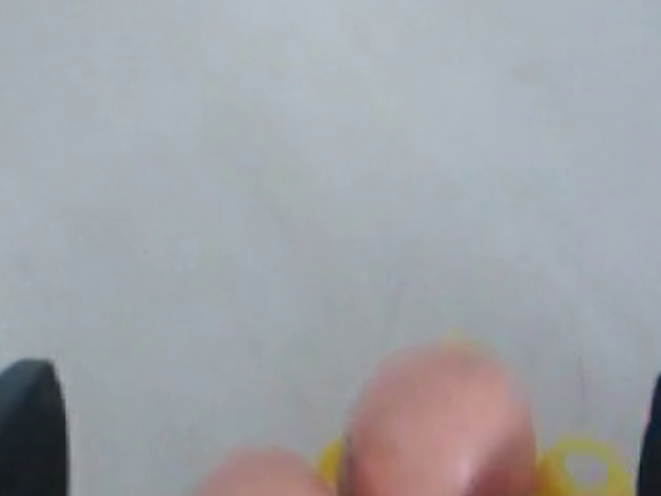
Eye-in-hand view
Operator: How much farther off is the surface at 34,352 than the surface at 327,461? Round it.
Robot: About 7cm
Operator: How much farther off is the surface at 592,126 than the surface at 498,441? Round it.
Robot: About 14cm
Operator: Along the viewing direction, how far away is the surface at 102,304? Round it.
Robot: About 34cm
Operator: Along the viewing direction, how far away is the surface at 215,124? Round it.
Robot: About 39cm
